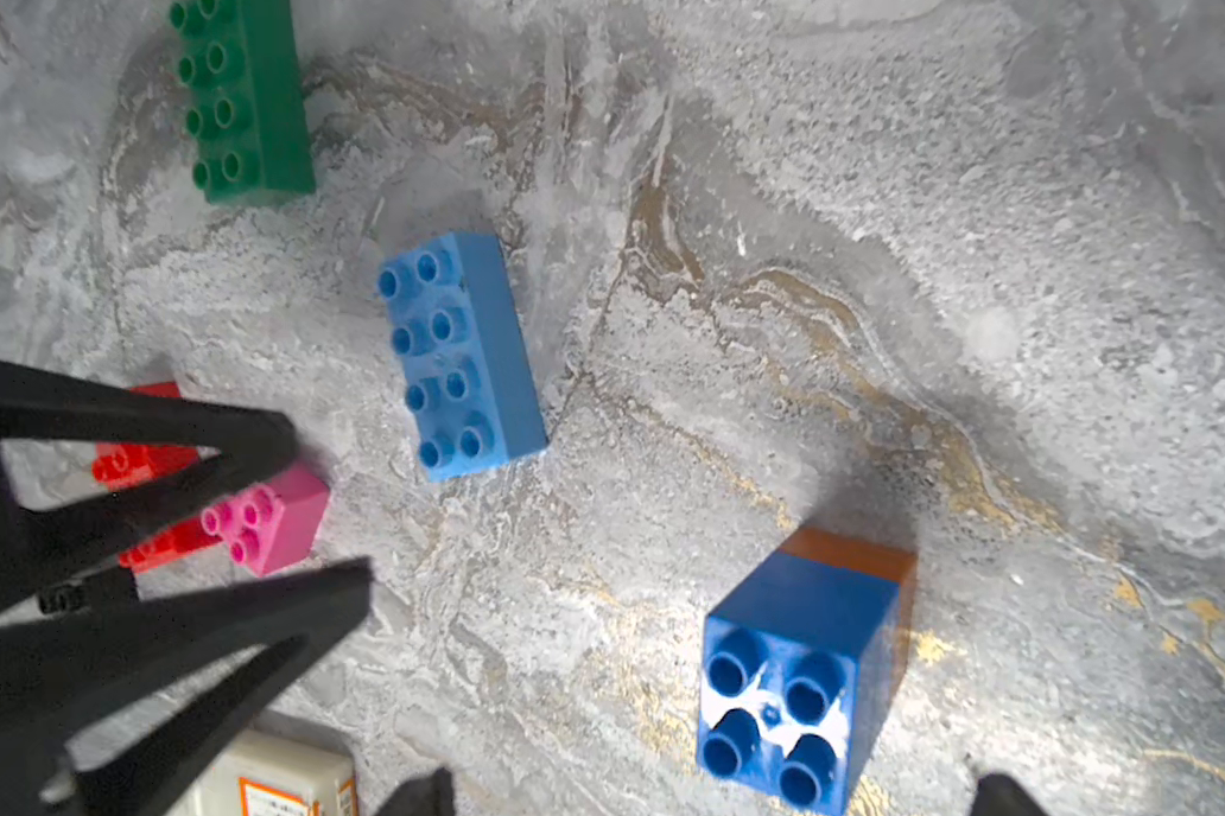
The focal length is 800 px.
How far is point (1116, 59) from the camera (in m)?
0.169
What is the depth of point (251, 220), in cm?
29.0
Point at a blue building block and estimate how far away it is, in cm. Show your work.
Pixel: (457, 340)
Edges: (401, 368), (521, 338)
Size in the image = sqrt((521 - 401)^2 + (368 - 338)^2) = 124 px
Real size: about 3.6 cm
Distance from the camera = focal length * real size / size in the image = 800 * 3.6 / 124 = 23.2 cm
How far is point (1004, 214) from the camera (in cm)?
18.2
